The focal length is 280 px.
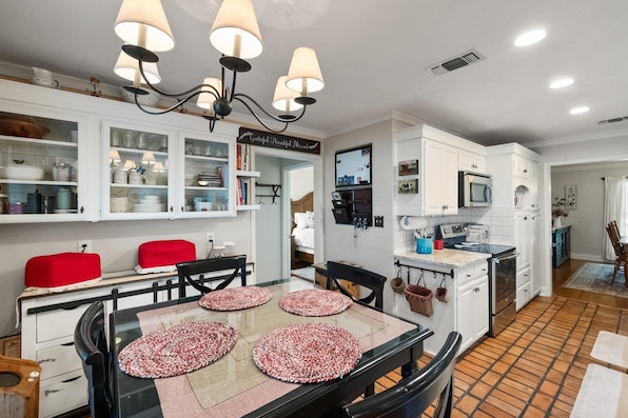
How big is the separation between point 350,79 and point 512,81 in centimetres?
137

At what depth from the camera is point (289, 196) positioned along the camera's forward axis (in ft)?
15.9

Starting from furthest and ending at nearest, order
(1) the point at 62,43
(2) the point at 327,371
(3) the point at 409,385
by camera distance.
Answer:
(1) the point at 62,43
(2) the point at 327,371
(3) the point at 409,385

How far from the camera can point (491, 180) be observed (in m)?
3.83

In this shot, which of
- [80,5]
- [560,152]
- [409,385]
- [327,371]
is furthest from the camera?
[560,152]

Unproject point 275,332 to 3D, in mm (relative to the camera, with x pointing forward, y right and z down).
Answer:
(1254, -170, 552)

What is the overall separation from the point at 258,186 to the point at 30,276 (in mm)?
3014

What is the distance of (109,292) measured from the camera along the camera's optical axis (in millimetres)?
2080

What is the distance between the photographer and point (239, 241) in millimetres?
3168

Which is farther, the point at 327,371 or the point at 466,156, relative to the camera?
the point at 466,156

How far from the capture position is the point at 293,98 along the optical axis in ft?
5.06

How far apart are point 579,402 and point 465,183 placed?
2184mm

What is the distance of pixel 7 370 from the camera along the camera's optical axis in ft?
5.17

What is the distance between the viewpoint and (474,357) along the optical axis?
2654 millimetres

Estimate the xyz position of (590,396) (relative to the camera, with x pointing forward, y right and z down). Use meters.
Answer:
(2.08, 2.11, 1.43)

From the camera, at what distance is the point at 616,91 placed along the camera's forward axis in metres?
2.42

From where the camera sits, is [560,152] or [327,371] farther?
[560,152]

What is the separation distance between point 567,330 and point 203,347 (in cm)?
404

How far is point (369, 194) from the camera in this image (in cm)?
338

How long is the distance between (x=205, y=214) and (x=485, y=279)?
2.98m

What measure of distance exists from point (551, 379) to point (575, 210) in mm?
6674

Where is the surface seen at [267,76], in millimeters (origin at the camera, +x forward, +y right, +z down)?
(2194, -371, -1064)

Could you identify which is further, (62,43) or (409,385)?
(62,43)
